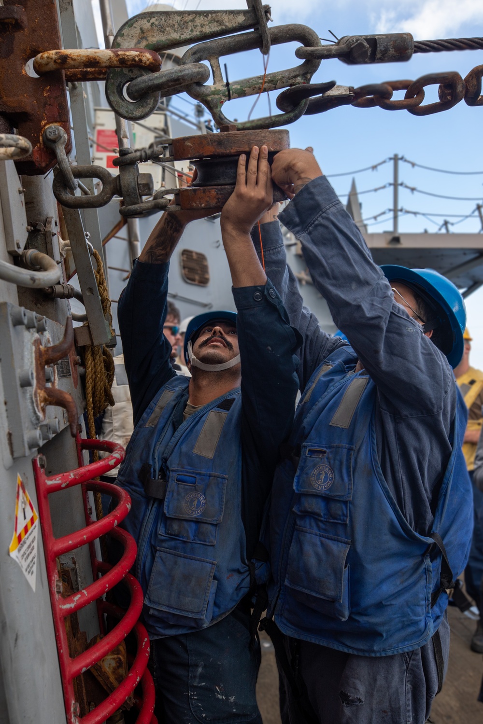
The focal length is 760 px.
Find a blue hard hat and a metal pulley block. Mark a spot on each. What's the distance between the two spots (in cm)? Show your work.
Blue hard hat: at (439, 302), depth ≈ 172.3 cm
Metal pulley block: at (221, 163), depth ≈ 145.3 cm
Gap across the image ≈ 54.6 cm
Depth gap = 172.3 - 145.3 = 27.0 cm
Total distance = √(gap across the image² + depth gap²) = √(54.6² + 27.0²) = 60.9 cm
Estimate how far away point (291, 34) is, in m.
1.35
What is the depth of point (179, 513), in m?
1.65
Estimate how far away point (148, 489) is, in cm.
169.4
